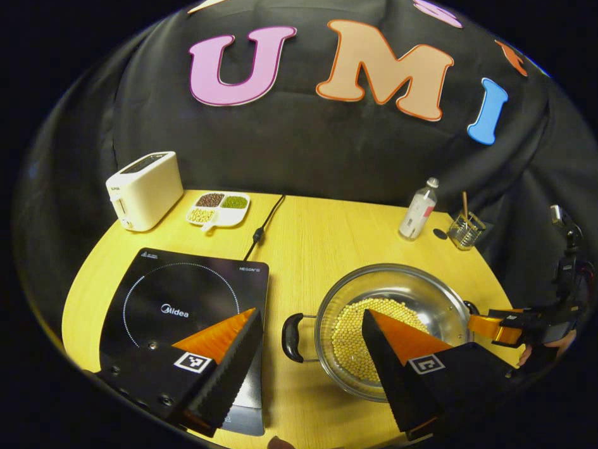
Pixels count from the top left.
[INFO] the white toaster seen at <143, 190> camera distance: 364 mm
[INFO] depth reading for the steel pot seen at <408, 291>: 299 mm
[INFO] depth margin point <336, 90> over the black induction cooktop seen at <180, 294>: 123 mm
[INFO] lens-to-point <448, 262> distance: 412 mm
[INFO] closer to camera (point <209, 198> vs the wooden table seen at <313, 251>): the wooden table seen at <313, 251>
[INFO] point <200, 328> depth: 211 mm
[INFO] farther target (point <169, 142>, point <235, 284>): point <169, 142>
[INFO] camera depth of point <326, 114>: 423 mm
